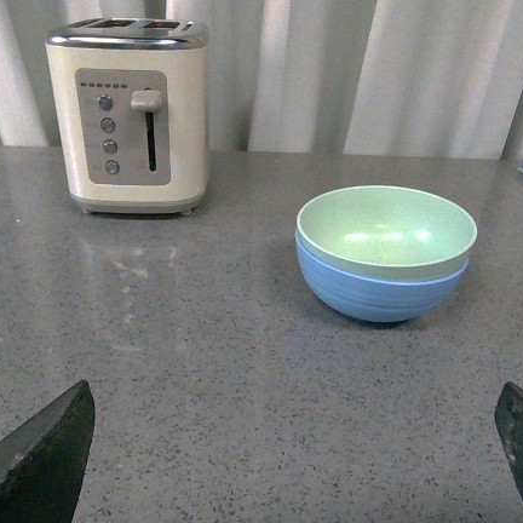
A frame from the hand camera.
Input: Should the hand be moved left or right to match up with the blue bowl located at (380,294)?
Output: Relative to the gripper, the blue bowl located at (380,294) is on the right.
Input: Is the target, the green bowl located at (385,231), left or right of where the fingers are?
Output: To reach the green bowl located at (385,231), the hand has to go right.
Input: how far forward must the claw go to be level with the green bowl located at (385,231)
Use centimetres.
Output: Along the gripper's pointing direction, the green bowl located at (385,231) lies ahead of the fingertips by 33.5 centimetres.
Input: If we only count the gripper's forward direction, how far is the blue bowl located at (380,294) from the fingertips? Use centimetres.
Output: The fingertips would draw level with the blue bowl located at (380,294) after a forward move of 22.2 centimetres.
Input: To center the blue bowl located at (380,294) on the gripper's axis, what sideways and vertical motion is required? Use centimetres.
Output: The in-plane displacement from the gripper axis to the blue bowl located at (380,294) amounts to 8.8 centimetres right and 10.1 centimetres down.
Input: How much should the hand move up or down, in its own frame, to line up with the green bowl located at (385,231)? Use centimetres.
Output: The up/down move of the end effector in its own frame that lines it up with the green bowl located at (385,231) is 9.9 centimetres down.
